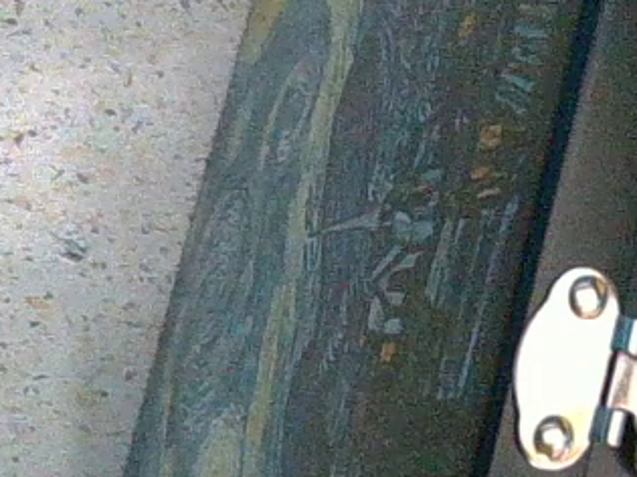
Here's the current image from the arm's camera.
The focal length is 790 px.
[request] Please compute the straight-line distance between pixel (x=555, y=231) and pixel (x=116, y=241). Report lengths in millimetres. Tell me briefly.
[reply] Close to 183 millimeters.
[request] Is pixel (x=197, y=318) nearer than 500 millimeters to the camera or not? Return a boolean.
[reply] True
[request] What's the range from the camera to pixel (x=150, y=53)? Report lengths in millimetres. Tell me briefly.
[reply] Around 252 millimeters.
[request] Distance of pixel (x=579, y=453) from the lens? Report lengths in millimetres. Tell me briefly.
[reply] Roughly 81 millimeters from the viewpoint.
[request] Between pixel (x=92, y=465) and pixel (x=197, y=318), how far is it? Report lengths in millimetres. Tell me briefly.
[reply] Close to 67 millimeters.
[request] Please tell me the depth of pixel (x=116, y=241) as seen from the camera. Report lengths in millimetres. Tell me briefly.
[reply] I'd estimate 245 millimeters.
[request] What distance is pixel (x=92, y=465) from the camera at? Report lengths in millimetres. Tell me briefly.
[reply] Maybe 239 millimeters.
